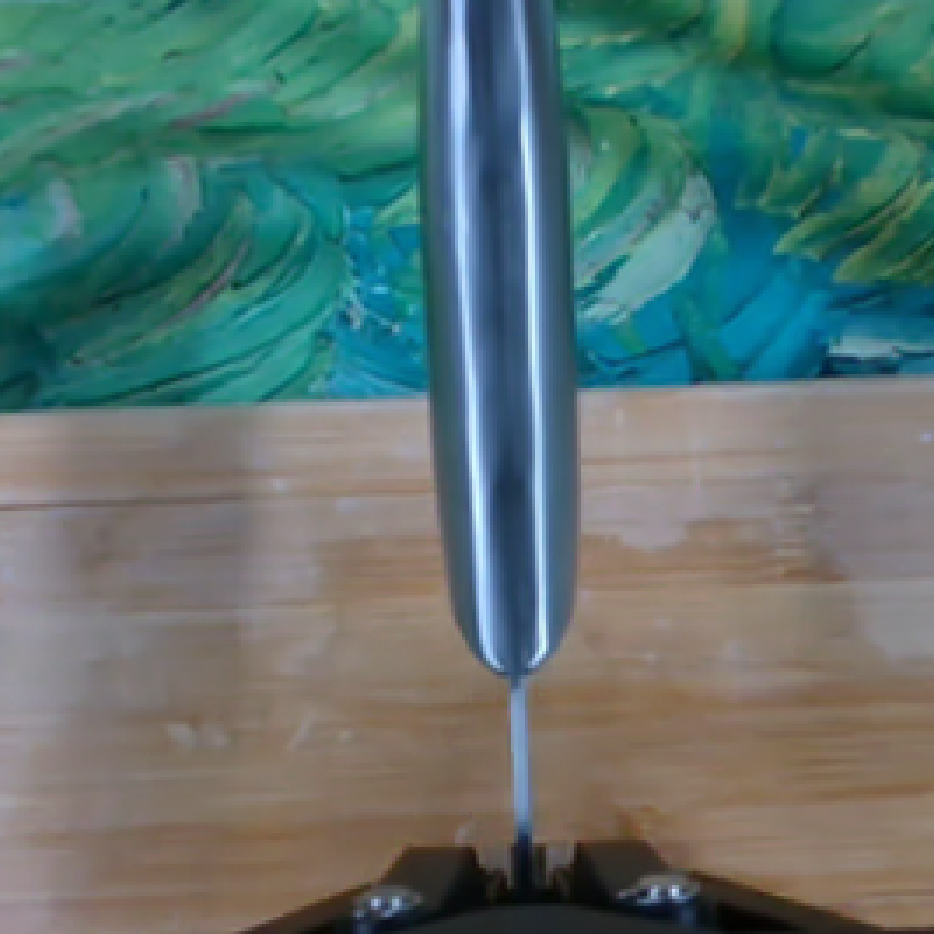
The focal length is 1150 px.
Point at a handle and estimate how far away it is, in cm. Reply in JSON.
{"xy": [498, 183], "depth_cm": 15.8}
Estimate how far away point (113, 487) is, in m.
0.222
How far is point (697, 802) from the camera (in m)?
0.230
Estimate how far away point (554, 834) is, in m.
0.227
